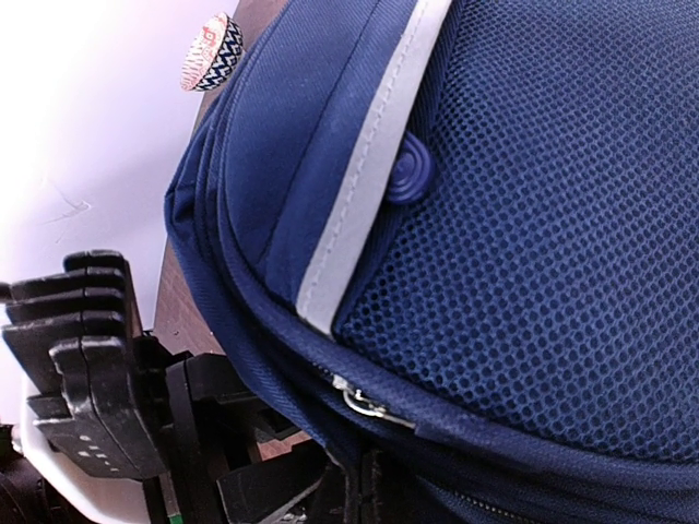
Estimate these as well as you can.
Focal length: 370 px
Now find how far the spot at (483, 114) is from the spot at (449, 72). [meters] Approximately 0.015 meters.
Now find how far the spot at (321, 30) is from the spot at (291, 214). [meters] Approximately 0.061 meters.
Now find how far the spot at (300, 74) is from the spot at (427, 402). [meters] Approximately 0.089 meters.
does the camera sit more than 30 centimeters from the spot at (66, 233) Yes
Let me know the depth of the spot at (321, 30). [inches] That's 3.8 inches.
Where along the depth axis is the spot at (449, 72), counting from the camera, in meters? 0.080 meters, roughly.
